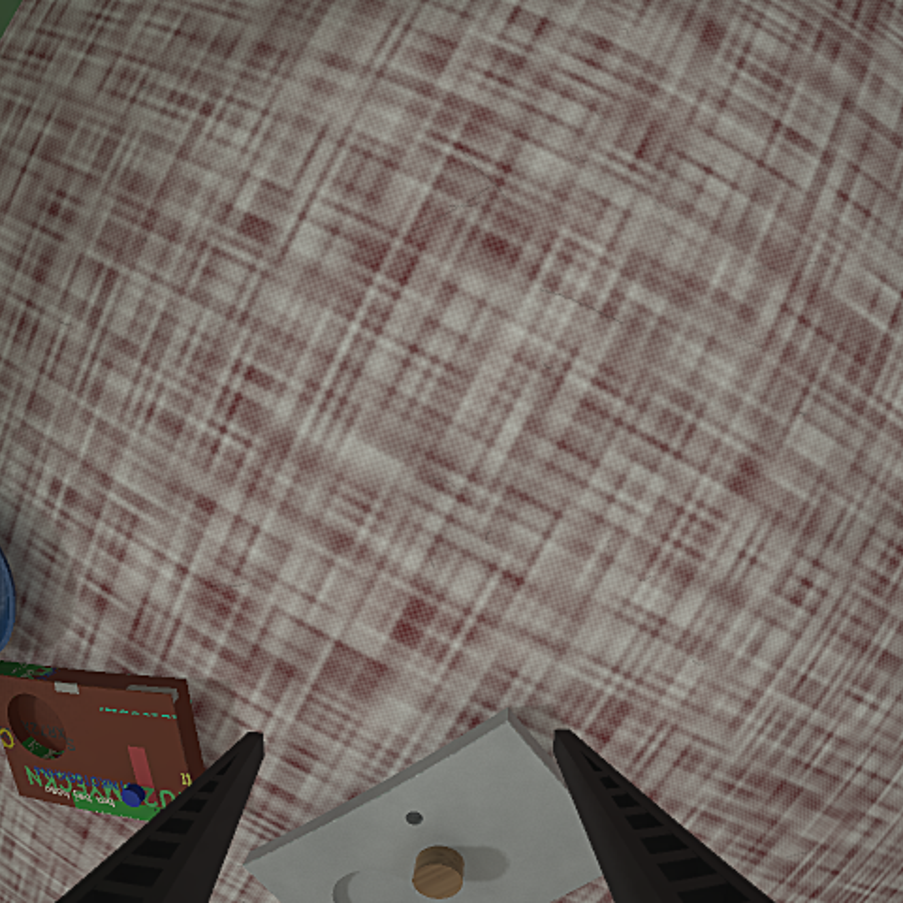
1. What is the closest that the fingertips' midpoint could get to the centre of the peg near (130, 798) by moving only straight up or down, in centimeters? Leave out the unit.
18
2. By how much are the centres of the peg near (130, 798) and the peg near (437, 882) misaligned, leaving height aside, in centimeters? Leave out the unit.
15
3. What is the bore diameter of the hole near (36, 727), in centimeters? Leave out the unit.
4
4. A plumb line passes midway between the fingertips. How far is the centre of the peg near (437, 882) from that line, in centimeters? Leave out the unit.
13
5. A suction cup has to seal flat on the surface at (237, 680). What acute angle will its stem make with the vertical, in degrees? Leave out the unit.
0
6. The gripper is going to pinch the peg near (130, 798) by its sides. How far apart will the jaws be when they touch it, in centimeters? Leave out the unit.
1
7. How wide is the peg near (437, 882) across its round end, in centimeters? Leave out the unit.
2
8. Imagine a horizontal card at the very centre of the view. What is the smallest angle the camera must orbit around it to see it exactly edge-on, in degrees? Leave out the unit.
82
